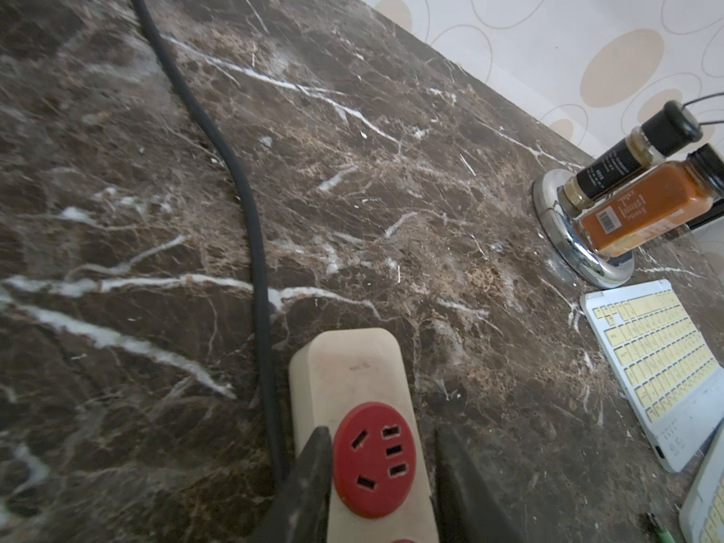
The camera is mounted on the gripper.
Prompt: How far into the scene is the spot at pixel (684, 216), counting from the camera? No need to be exact.
Response: 24 cm

Prompt: I want the one farther from the camera, the spot at pixel (222, 246) or the cream power strip at (349, 370).
Response: the spot at pixel (222, 246)

Prompt: Could you estimate how far the spot at pixel (397, 167) is from the camera? No need to be exact.
Response: 25 cm

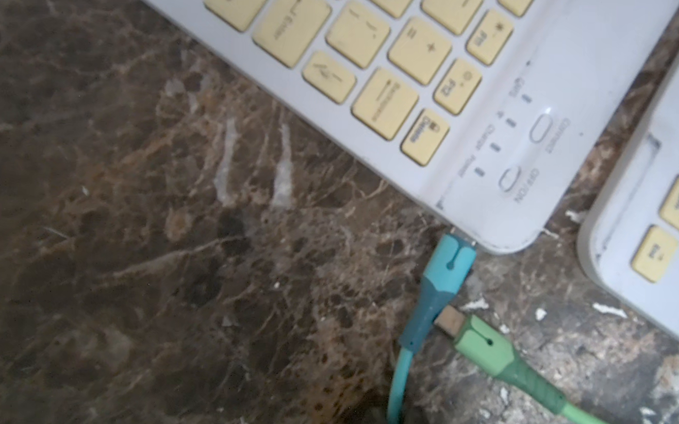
Prompt: How far into the scene is the loose green plug at (484, 345), counting from the camera? No need to be exact.
Response: 9 cm

Prompt: I want the one farther from the camera, the spot at pixel (634, 254) or the spot at pixel (118, 293).
Response: the spot at pixel (118, 293)

Prompt: Could you estimate how far the blue plug at (454, 266) is from the camera? No need to be exact.
Response: 9 cm

